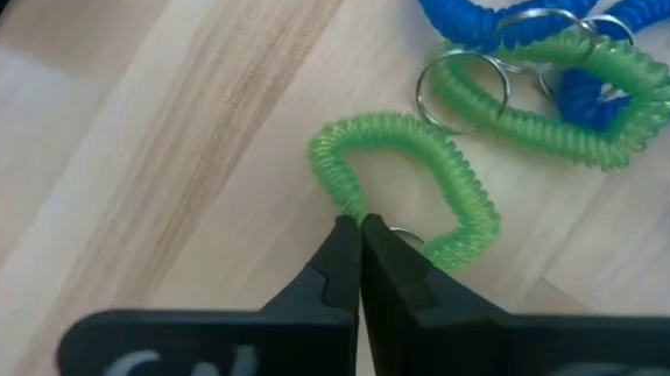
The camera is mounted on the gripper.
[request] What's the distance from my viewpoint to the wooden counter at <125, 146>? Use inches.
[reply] About 4 inches.
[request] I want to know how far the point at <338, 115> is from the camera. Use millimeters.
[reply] About 98 millimeters.
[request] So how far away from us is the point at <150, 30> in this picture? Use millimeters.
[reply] About 97 millimeters.
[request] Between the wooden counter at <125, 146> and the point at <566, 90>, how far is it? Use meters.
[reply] About 0.11 meters.
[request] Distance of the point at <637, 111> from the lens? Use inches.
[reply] About 3 inches.
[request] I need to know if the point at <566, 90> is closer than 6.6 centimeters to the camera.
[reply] No.
